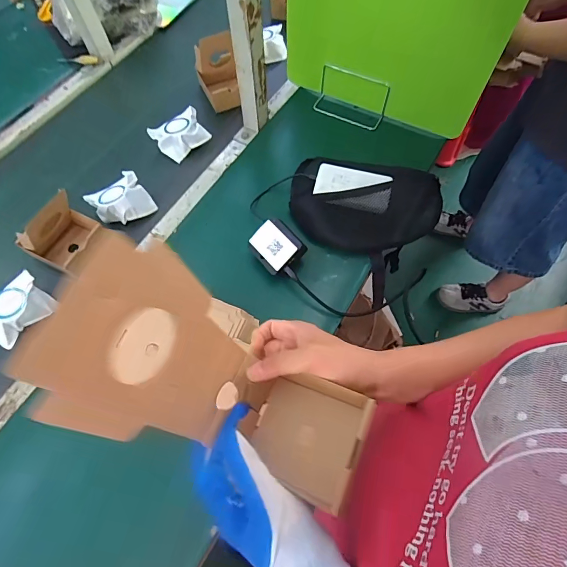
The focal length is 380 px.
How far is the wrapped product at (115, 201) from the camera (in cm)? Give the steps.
Endpoints: (98, 218), (145, 189)
Physical size ≈ 10.3 cm
Apparent size = sqrt((145 - 98)^2 + (218 - 189)^2) = 55 px
Distance from the camera = focal length * physical size / apparent size = 380 * 10.3 / 55 = 71.2 cm
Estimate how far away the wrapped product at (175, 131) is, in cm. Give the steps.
Endpoints: (150, 138), (195, 109)
Physical size ≈ 11.2 cm
Apparent size = sqrt((195 - 150)^2 + (138 - 109)^2) = 54 px
Distance from the camera = focal length * physical size / apparent size = 380 * 11.2 / 54 = 78.8 cm
